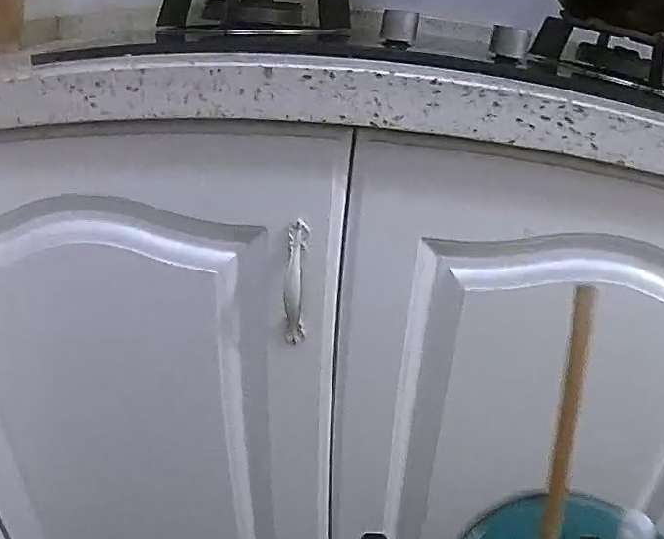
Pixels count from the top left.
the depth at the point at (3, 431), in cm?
Somewhere near 60.8 cm.
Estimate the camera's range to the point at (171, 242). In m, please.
It's about 0.498 m away.
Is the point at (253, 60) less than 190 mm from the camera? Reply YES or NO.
NO
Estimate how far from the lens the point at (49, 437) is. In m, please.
It's 0.604 m away.
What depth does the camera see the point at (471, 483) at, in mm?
Close to 586 mm.
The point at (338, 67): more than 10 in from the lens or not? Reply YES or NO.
YES
